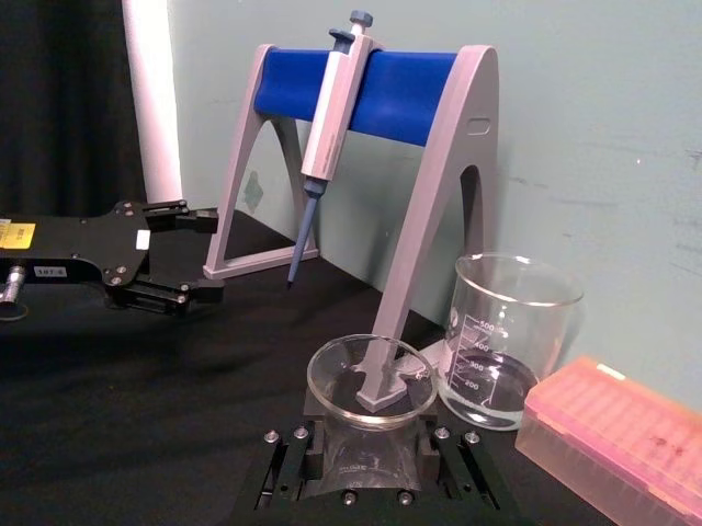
Prompt: camera to the surface at 585,429 distance pls
Tell me briefly.
Response: Roughly 280 mm.

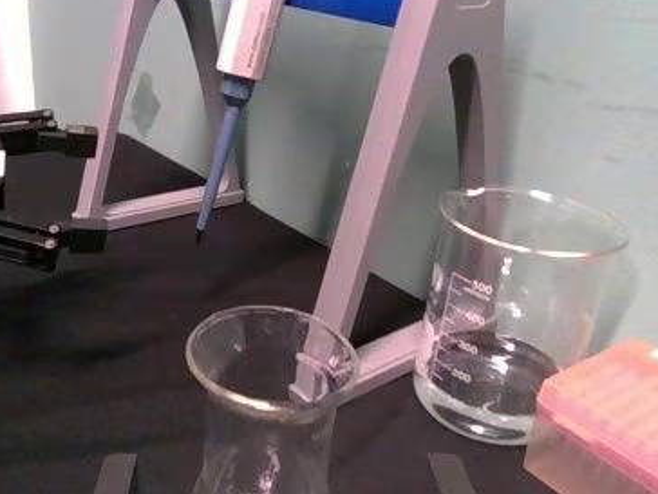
Prompt: camera to the surface at 526,339 distance pls
Tell me briefly.
Response: Roughly 369 mm.

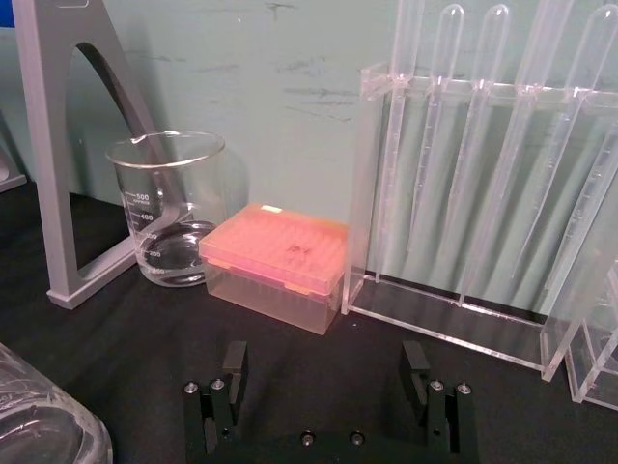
Prompt: camera to the surface at 465,16 distance pls
Tell me briefly.
Response: Roughly 242 mm.

